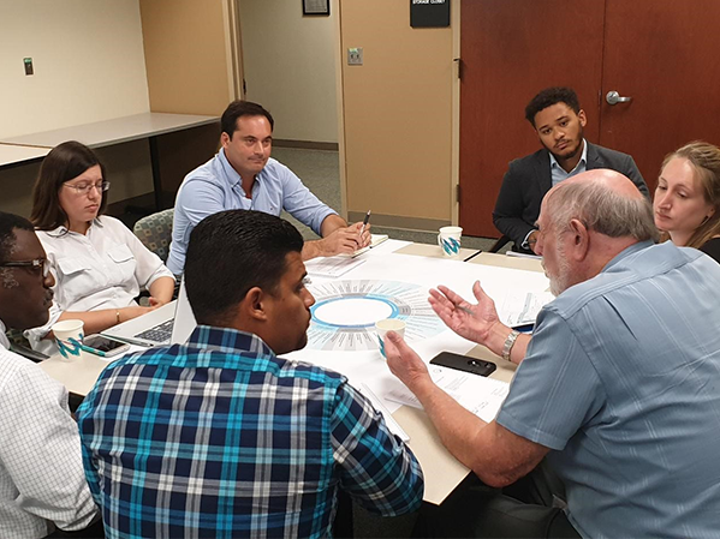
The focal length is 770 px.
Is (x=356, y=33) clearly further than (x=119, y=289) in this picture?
Yes

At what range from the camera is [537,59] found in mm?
4772

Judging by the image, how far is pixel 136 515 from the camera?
1.15m

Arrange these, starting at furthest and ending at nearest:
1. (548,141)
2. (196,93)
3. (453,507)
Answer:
(196,93)
(548,141)
(453,507)

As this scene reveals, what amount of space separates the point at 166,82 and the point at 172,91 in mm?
96

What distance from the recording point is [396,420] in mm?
1650

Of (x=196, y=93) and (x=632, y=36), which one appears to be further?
(x=196, y=93)

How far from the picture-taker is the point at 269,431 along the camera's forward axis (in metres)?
1.11

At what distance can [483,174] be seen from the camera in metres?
5.14

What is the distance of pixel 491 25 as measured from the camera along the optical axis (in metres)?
4.85

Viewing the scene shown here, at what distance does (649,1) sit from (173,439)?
4180 millimetres

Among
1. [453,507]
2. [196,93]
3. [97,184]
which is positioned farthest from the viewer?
[196,93]

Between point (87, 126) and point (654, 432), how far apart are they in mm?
5213

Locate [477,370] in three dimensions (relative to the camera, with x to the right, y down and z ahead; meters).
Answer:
(0.28, 0.24, 1.85)

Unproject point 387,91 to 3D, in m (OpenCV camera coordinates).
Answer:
(0.19, -1.22, 5.28)

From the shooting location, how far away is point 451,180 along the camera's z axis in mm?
5262

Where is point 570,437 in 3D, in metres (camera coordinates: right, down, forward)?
(0.38, 0.30, 1.40)

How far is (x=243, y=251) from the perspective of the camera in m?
1.21

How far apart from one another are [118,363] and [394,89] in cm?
429

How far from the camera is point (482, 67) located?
4943 millimetres

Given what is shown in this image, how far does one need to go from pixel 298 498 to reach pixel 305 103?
24.2 feet

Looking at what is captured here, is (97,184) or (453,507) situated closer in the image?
(453,507)

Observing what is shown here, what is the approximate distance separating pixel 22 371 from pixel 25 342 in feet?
3.13
